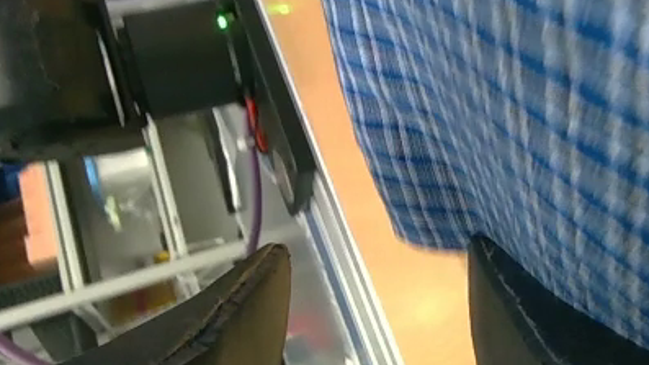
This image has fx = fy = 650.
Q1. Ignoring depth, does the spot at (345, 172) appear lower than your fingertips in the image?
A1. No.

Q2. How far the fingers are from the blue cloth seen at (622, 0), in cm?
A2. Estimated at 9.0 cm.

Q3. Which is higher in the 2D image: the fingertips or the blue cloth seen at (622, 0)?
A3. In the 2D image, the blue cloth seen at (622, 0) appears higher than the fingertips.

